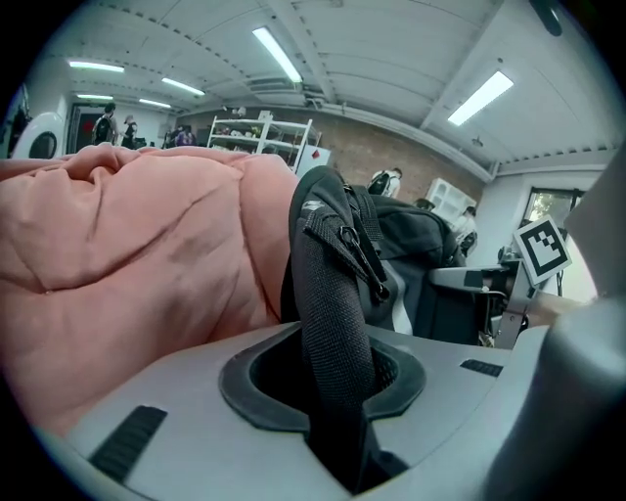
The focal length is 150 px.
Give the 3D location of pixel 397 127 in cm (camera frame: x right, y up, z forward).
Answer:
(157.9, 239.7, 217.7)

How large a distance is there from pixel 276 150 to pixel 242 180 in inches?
151.65

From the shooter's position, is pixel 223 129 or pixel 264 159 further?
pixel 223 129

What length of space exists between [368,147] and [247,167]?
347.3 centimetres

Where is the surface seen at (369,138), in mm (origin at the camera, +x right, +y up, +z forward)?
(1135, 2419, 2649)

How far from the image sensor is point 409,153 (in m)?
2.501

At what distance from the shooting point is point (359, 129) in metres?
2.633

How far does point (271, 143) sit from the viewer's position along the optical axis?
268.1 centimetres

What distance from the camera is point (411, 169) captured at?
8.535 ft

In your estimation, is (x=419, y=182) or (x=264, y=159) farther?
(x=419, y=182)

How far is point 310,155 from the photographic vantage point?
2.519 meters

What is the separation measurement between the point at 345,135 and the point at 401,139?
1.213 meters

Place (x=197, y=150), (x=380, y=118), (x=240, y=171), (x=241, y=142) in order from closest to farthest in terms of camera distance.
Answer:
(x=197, y=150) < (x=240, y=171) < (x=380, y=118) < (x=241, y=142)

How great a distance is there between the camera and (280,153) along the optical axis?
3146mm

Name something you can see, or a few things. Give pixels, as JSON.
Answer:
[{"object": "black webbing strap", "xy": [328, 295]}]

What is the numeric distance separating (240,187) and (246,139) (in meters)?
3.901

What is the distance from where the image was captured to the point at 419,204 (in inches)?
60.64

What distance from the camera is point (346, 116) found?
2.520 meters
